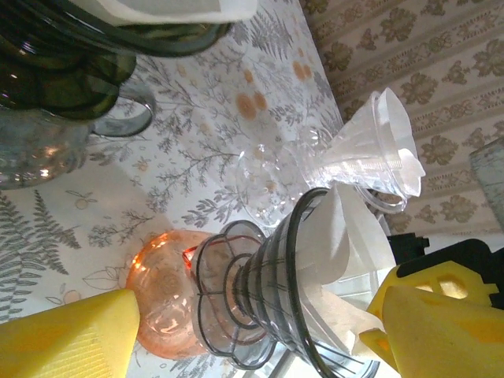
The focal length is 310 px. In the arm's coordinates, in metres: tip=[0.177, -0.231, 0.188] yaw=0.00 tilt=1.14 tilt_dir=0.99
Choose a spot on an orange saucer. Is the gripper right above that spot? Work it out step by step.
Orange saucer: pixel (161, 295)
Spot straight below the gripper: (56, 313)
Gap right in the picture ≈ 0.079 m
Gap up in the picture ≈ 0.016 m
Picture right, in the arm's axes = (cos(yaw), sin(yaw)) = (cos(0.00), sin(0.00)) = (1.000, 0.000)
Picture up, in the arm's axes = (-sin(yaw), cos(yaw)) = (0.000, 1.000)
Move = gap right * picture right + gap up * picture up = 0.079 * (1.000, 0.000) + 0.016 * (0.000, 1.000) = (0.079, 0.016) m
Target = tip + move = (0.177, -0.231) + (0.079, 0.016) = (0.256, -0.215) m
Length of the move = sqrt(0.079^2 + 0.016^2) = 0.081 m
Lined up (within 0.02 m)? 0.081 >= 0.02, so no
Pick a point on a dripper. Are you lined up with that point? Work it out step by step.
Dripper: pixel (260, 311)
Spot straight below the gripper: (56, 313)
Gap right in the picture ≈ 0.059 m
Gap up in the picture ≈ 0.000 m
Picture right, in the arm's axes = (cos(yaw), sin(yaw)) = (cos(0.00), sin(0.00)) = (1.000, 0.000)
Picture up, in the arm's axes = (-sin(yaw), cos(yaw)) = (0.000, 1.000)
Move = gap right * picture right + gap up * picture up = 0.059 * (1.000, 0.000) + 0.000 * (0.000, 1.000) = (0.059, 0.000) m
Target = tip + move = (0.177, -0.231) + (0.059, 0.000) = (0.236, -0.231) m
Length of the move = sqrt(0.059^2 + 0.000^2) = 0.059 m
Lined up (within 0.02 m)? 0.059 >= 0.02, so no
